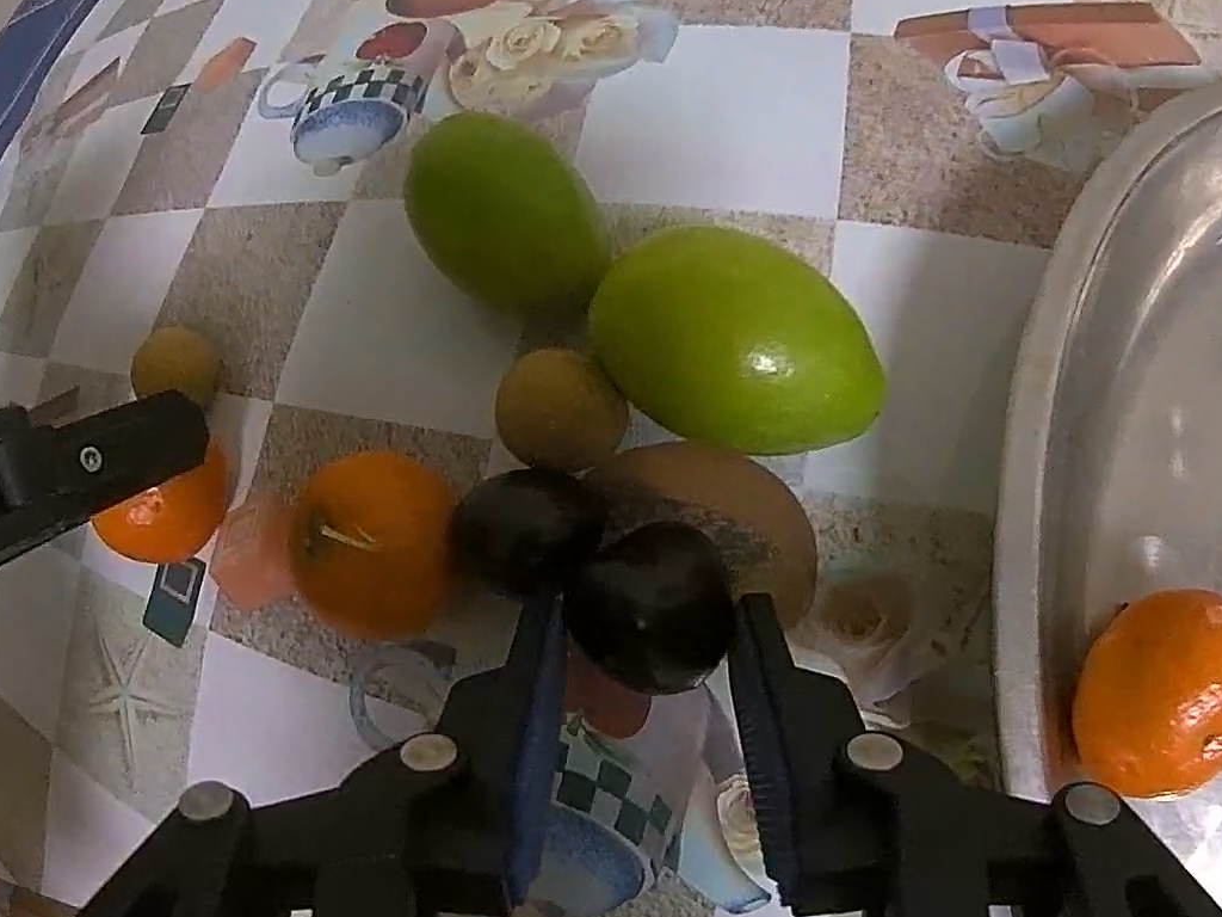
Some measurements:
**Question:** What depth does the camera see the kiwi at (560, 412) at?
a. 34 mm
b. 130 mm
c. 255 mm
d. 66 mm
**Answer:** b.

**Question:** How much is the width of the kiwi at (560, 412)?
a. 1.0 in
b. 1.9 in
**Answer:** a.

